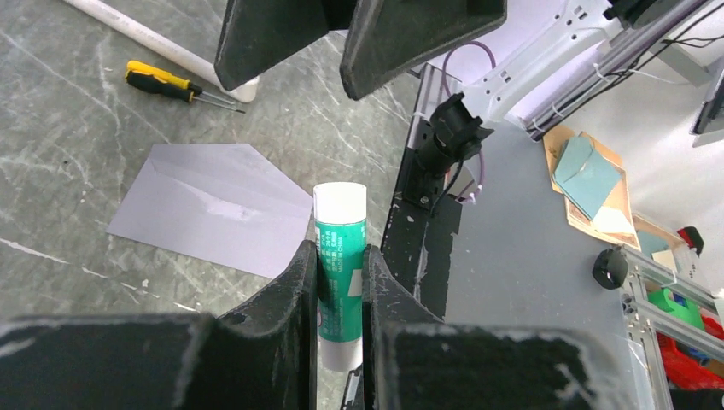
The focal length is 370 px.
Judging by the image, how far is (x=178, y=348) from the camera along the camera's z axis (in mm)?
32

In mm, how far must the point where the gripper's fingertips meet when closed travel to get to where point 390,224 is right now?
429

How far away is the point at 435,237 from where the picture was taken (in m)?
0.593

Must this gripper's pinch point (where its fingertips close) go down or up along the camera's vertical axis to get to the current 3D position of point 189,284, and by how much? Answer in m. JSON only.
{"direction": "down", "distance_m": 0.071}

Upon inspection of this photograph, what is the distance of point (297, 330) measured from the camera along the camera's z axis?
68 mm

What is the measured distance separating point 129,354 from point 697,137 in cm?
79.4

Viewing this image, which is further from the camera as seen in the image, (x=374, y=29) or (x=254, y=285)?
(x=254, y=285)

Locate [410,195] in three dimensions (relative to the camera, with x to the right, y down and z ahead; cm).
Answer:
(8.1, -2.0, 60.9)

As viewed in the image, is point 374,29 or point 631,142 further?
point 631,142

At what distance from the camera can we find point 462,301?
558mm

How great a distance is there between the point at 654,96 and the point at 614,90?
11.5cm

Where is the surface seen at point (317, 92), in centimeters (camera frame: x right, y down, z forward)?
(-7.7, -20.2, 64.9)

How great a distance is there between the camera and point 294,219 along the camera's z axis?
0.506m

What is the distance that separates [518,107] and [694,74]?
31.6 centimetres

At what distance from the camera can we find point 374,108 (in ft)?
2.262

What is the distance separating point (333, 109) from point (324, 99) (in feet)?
0.084

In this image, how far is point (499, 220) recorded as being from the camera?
2.215 feet

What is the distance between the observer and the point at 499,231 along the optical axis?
66.4cm

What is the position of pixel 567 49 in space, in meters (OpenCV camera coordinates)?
(0.254, -0.194, 0.449)

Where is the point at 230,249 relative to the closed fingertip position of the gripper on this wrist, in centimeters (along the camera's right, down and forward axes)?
(-15.6, 3.5, 30.5)

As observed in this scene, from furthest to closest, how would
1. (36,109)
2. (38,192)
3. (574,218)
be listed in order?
(574,218) > (36,109) > (38,192)

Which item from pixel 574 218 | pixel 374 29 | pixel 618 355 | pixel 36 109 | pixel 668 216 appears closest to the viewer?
pixel 374 29

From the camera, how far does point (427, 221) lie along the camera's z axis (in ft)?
1.984

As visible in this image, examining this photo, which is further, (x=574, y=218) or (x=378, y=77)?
(x=574, y=218)

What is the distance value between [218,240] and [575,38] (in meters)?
0.501

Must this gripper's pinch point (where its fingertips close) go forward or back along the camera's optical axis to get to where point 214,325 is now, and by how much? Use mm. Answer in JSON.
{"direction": "back", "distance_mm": 115}

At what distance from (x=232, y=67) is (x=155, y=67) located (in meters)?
0.470
